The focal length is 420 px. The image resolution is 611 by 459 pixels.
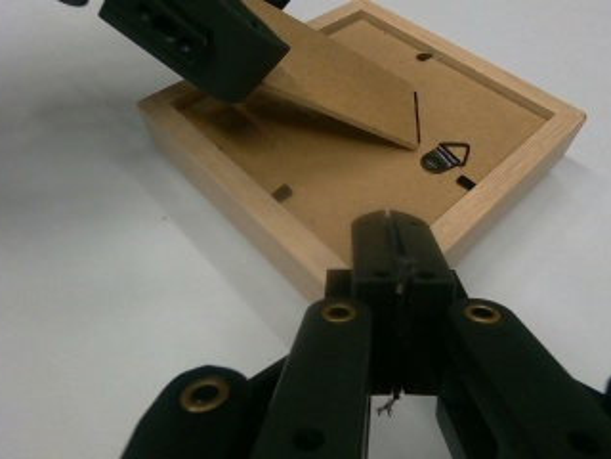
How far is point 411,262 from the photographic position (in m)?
0.073

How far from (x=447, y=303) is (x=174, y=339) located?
9.7 centimetres

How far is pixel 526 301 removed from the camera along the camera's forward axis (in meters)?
0.136

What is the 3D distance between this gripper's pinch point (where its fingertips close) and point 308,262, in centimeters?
1.9

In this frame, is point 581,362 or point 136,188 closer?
point 581,362

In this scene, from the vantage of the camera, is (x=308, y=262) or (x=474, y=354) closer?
(x=474, y=354)

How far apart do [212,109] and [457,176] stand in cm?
9.3

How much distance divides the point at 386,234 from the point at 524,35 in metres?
0.218

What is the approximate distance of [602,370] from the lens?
121mm

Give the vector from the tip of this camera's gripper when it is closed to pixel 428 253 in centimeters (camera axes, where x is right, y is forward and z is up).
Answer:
(0.4, -3.5, 0.2)

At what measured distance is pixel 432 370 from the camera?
0.073 metres

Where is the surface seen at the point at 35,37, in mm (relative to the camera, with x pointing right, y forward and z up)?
(-149, 244, 106)

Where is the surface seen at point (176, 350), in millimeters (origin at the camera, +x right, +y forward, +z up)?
(-40, 135, -38)

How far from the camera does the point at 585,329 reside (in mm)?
129

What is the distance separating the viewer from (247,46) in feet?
0.344

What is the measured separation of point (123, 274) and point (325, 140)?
8.5cm

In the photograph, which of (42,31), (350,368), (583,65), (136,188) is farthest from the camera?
(42,31)

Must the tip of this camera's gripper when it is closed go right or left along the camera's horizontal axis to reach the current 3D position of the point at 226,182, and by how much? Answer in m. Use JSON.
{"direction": "left", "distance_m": 0.044}

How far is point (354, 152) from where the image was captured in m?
0.144

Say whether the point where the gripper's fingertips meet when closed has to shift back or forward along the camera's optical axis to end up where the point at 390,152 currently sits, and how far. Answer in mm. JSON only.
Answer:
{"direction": "forward", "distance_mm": 32}

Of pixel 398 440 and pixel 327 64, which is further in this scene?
pixel 327 64

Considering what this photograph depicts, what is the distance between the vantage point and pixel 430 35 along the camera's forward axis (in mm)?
179

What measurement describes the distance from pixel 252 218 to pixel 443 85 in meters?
0.097

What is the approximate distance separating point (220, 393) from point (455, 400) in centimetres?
3.8

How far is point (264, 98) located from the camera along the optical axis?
162 millimetres

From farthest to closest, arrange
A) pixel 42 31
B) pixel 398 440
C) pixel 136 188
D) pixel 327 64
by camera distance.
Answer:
pixel 42 31 → pixel 136 188 → pixel 327 64 → pixel 398 440

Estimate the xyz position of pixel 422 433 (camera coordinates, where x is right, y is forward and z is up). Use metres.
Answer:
(0.034, 0.116, -0.058)
